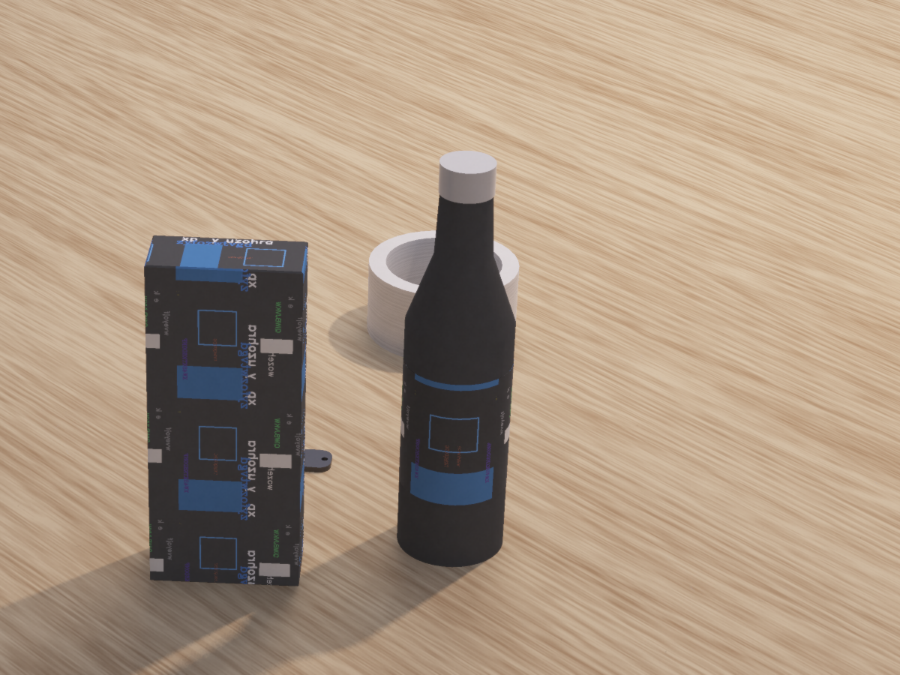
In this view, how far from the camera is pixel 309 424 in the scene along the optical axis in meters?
1.47

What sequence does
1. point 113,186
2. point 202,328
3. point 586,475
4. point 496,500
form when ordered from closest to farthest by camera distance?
point 202,328 < point 496,500 < point 586,475 < point 113,186

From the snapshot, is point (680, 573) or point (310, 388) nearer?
point (680, 573)

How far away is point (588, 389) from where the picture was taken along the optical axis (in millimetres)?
1522

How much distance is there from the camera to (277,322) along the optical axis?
1.24 meters

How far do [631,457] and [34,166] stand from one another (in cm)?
57.6

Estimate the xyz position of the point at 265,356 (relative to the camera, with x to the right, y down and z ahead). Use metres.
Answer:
(-0.095, 0.010, 1.245)

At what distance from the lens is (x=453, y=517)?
131.9 centimetres

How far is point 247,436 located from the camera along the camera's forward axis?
1.27 metres

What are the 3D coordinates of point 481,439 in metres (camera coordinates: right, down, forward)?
(0.017, 0.055, 1.300)

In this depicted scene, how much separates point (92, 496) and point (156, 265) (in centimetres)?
21.4

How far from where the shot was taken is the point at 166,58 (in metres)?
2.00

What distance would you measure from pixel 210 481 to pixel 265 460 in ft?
0.11

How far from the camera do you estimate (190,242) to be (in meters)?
1.25

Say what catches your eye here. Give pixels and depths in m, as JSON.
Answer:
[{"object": "bottle", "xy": [457, 380], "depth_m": 1.280}]

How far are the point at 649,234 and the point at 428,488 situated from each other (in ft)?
1.55

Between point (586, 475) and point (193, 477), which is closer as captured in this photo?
point (193, 477)

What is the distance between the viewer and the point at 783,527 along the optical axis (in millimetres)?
1386
